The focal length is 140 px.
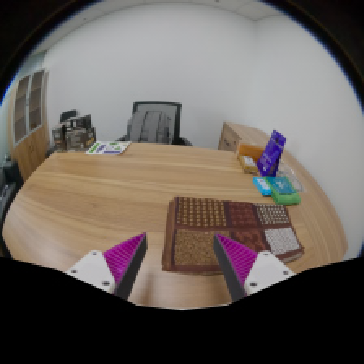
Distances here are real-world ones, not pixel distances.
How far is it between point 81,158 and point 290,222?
0.796 meters

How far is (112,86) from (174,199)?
5.544 ft

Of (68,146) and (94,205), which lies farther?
(68,146)

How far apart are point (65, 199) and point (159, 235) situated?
12.05 inches

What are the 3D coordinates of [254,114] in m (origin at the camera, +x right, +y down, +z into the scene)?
(0.876, -0.814, 1.428)

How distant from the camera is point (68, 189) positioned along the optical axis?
0.345 m

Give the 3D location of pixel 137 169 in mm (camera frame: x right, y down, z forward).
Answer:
(-153, -40, 467)

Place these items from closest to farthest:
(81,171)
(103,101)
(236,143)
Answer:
(81,171)
(236,143)
(103,101)

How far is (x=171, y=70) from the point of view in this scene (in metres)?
1.224

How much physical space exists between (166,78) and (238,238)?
5.415ft

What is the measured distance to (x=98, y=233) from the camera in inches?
10.23

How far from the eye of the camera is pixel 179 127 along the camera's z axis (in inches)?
43.76

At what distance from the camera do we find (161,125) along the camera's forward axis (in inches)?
39.48

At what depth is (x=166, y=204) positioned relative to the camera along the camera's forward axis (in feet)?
1.182

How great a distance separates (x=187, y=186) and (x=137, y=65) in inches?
63.19

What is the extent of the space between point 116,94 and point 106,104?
17.7cm

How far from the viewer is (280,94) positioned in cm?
90.7

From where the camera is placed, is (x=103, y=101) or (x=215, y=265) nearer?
(x=215, y=265)

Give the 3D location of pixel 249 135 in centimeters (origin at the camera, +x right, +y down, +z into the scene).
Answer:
(53.4, -36.5, 100.2)

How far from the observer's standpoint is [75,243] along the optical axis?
0.222 m

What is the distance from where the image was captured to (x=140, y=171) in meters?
0.462

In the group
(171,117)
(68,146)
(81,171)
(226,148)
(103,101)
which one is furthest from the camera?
(103,101)

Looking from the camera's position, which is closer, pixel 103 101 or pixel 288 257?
pixel 288 257
